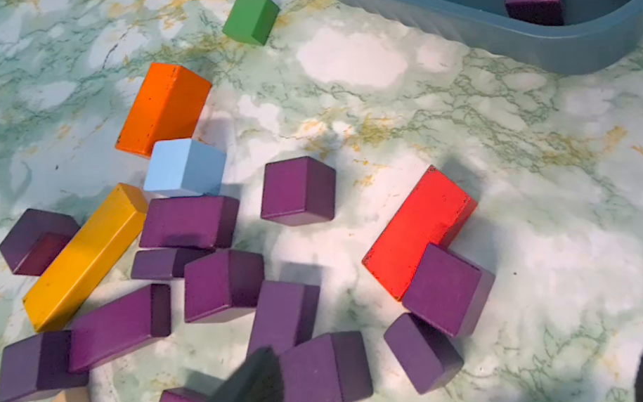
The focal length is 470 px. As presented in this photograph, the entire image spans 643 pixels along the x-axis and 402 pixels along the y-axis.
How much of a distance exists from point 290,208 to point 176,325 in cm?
10.8

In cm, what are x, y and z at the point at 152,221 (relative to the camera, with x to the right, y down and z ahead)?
(-9.8, 0.8, 33.6)

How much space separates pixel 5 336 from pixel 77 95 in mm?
164

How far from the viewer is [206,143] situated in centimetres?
35.1

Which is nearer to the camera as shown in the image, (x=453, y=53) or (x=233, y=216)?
(x=453, y=53)

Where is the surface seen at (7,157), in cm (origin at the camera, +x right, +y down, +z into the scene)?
(-24.1, -4.0, 45.5)

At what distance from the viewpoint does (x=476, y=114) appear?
25.2cm

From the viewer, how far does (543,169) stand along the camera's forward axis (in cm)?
22.8

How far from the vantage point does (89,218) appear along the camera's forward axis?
366 mm

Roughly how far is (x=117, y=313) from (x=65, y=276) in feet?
0.18

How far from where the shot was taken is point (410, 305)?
0.22 meters

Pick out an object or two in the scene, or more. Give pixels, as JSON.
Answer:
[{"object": "storage bin", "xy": [445, 20]}]

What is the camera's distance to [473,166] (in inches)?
9.77

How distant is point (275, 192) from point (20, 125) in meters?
0.29

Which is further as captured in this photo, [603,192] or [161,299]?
[161,299]

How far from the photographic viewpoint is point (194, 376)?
31.3cm

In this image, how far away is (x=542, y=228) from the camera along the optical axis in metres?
0.22

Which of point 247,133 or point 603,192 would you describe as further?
point 247,133
